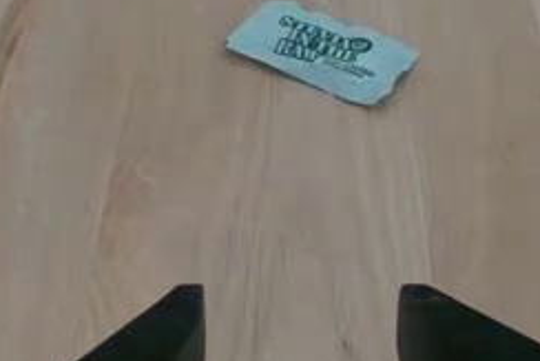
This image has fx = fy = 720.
real length of the pale sachet located at (x=341, y=56) (mm) = 58
the pale sachet located at (x=341, y=56) z-depth (mm) = 247
